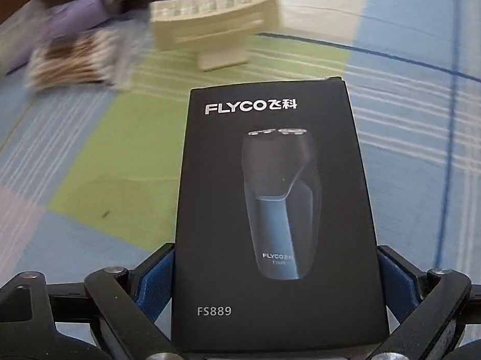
### Let's figure out how wide the shaver box is.
About 6.7 cm.

### what depth is the shaver box at
About 12.0 cm.

